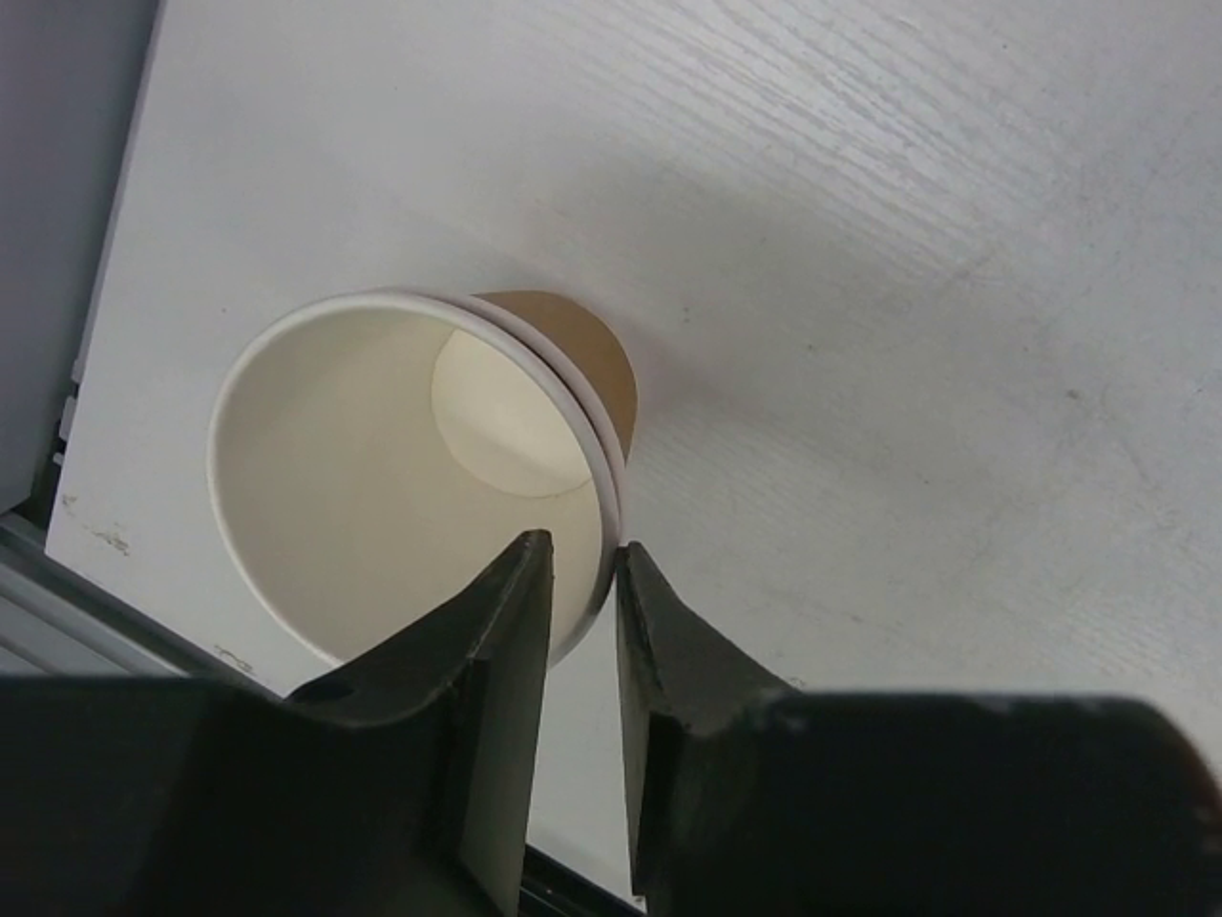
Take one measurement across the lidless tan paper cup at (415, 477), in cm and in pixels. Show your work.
Actual size ≈ 8.6 cm
Edge pixels: (209, 477), (623, 477)
Size in the image = 623 - 209 = 414 px
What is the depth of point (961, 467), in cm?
22.9
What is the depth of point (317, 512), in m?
0.18
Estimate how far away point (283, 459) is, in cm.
16.9
